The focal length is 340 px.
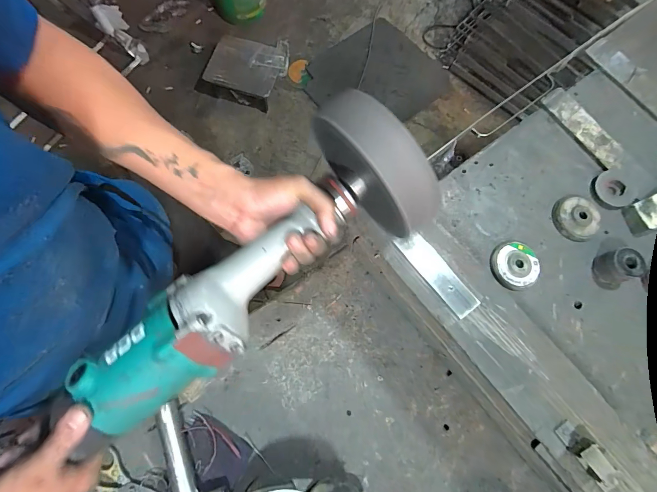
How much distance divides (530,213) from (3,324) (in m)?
0.739

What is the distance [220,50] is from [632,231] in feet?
5.584

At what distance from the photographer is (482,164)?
66.5 centimetres

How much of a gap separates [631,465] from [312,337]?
417mm

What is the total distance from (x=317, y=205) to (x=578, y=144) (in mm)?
630

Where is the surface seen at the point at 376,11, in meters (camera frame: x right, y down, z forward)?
(0.257, -1.272, 1.865)

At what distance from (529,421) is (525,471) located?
0.596 ft

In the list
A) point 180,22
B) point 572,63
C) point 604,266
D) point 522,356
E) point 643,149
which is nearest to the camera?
point 522,356

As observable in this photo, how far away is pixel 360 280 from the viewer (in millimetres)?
591

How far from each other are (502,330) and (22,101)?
0.564 meters

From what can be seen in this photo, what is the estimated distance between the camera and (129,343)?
0.325m

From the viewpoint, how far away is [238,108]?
5.641 ft

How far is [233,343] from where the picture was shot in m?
0.335

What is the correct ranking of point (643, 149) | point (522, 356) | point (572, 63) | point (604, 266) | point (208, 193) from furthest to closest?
point (572, 63) > point (643, 149) > point (604, 266) > point (522, 356) > point (208, 193)

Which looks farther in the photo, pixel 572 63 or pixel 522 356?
pixel 572 63

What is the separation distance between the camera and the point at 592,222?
2.047 ft

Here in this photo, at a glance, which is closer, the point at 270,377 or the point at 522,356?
the point at 522,356

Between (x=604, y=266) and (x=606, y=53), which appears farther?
(x=606, y=53)

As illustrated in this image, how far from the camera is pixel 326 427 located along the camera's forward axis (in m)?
0.527

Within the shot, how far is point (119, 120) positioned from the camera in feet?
1.075

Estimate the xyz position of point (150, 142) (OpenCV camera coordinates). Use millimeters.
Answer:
(-177, -102, 333)

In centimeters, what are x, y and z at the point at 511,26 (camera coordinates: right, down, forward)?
(80.6, -97.0, 153.1)

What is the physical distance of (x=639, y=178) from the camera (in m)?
0.654
